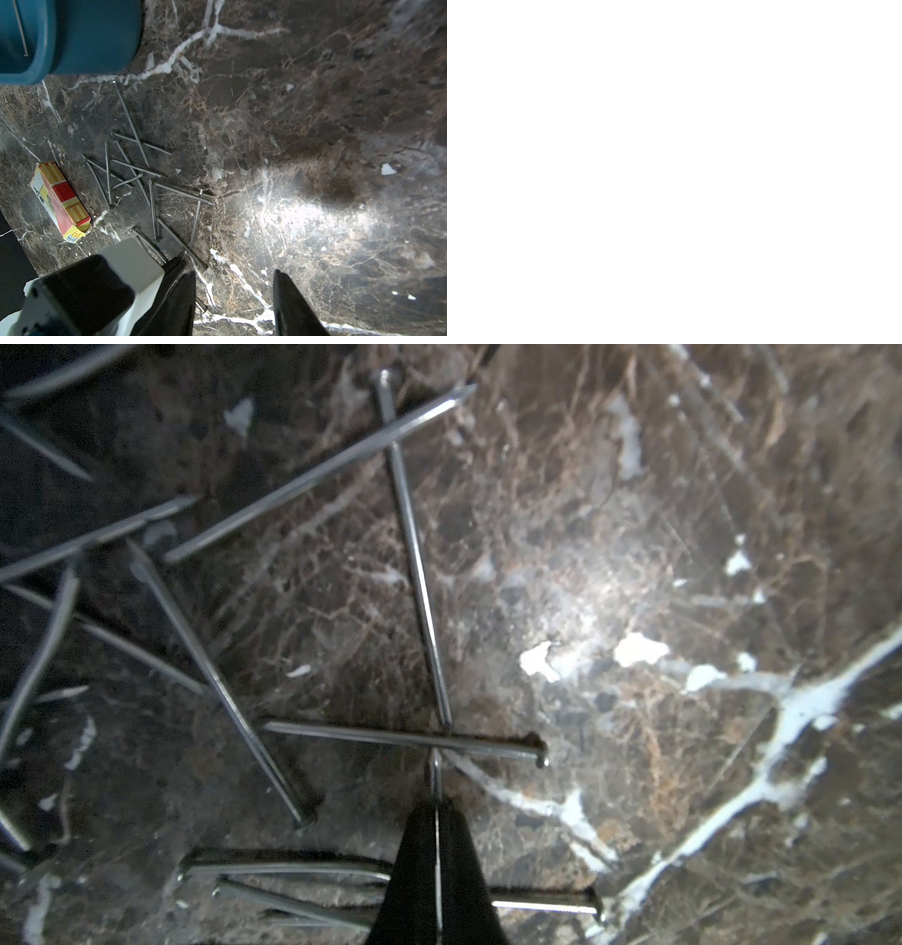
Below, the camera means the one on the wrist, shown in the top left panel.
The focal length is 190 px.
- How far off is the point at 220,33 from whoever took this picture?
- Around 12.0cm.
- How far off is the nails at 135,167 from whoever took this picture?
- Around 19.3cm.
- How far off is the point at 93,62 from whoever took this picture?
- Around 13.0cm.
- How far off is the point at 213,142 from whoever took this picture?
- Around 14.5cm.
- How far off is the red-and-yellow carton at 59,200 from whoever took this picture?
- Around 26.6cm.
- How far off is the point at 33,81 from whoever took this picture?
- Around 11.2cm.
